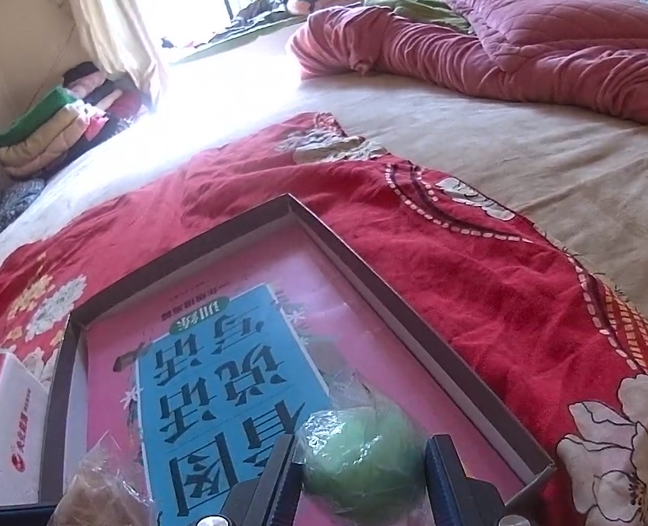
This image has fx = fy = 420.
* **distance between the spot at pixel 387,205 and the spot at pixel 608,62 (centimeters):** 38
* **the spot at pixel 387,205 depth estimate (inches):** 14
